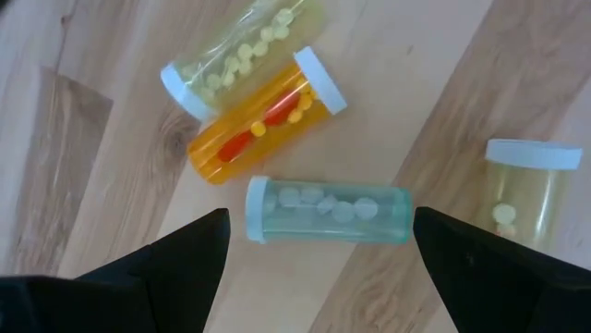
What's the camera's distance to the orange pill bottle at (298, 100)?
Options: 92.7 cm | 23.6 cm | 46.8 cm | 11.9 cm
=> 11.9 cm
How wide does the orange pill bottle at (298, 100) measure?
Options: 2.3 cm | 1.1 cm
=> 2.3 cm
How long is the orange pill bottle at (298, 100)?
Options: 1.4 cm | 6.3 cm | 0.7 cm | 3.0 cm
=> 6.3 cm
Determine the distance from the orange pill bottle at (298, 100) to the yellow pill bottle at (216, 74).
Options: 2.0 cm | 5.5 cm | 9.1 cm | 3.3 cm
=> 3.3 cm
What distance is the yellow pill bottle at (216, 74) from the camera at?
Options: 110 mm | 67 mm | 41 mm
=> 110 mm
